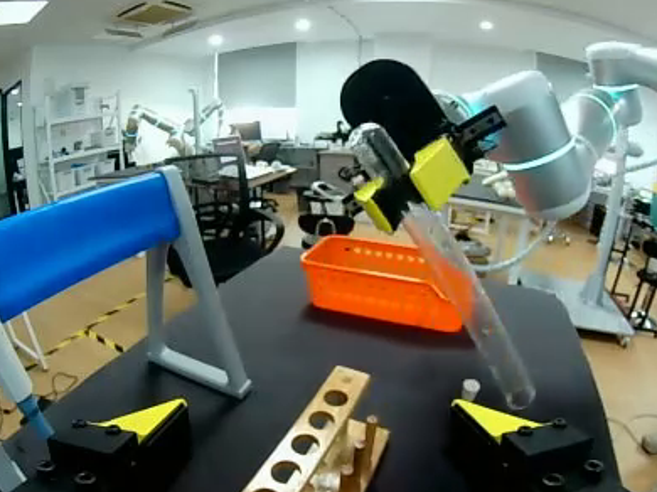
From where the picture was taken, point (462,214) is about 4.09 m away.
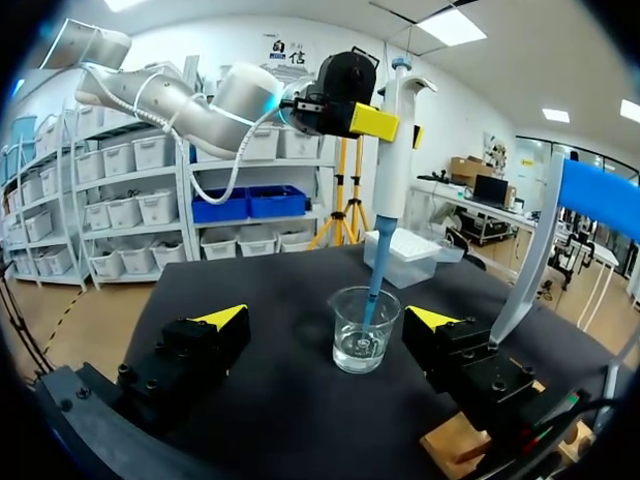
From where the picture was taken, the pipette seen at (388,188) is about 0.17 m away.
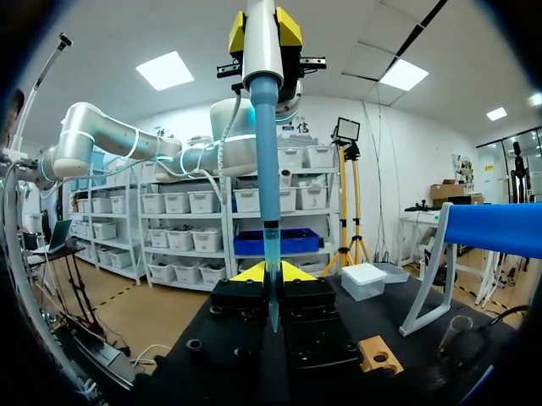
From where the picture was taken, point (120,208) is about 1.71 m away.
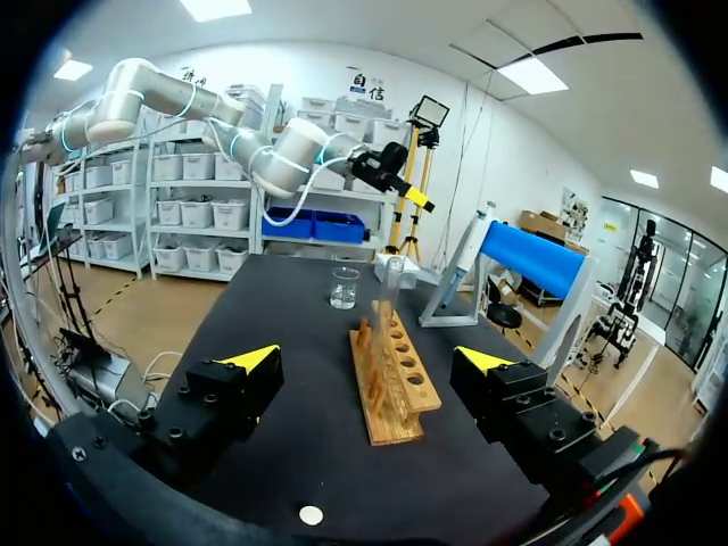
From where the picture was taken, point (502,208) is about 2.85 m away.
